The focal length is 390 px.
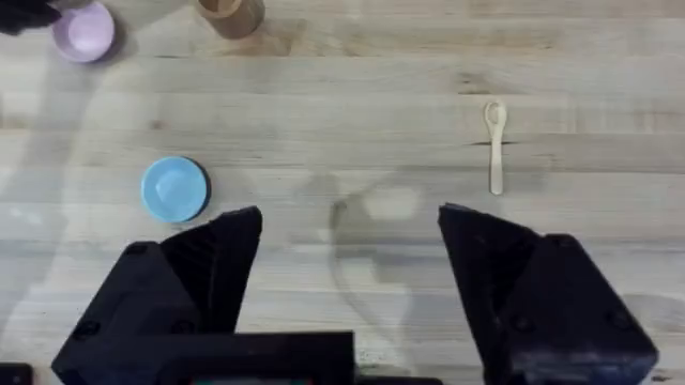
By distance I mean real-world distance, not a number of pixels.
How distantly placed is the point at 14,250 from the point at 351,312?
16.57 inches

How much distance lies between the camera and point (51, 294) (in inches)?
18.83

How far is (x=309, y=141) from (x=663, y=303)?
1.482 ft

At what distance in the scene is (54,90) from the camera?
484mm

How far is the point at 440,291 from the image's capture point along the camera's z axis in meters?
0.461

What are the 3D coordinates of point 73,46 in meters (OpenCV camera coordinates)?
(-0.334, -0.172, 0.477)

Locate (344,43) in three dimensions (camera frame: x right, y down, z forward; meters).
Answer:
(-0.004, -0.173, 0.471)

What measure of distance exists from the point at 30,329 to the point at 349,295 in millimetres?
393

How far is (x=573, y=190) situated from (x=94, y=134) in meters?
0.579

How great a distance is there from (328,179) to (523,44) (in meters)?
0.281

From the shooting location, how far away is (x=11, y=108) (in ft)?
1.593

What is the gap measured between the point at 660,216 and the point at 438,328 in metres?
0.289

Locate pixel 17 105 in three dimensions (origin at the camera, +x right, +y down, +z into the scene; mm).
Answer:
(-409, -102, 485)

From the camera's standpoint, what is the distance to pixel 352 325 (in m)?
0.465

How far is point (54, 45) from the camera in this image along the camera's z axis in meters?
0.485

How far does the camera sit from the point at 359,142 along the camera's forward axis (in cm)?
46.8

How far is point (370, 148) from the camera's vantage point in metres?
0.467

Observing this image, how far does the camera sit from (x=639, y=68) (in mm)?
457
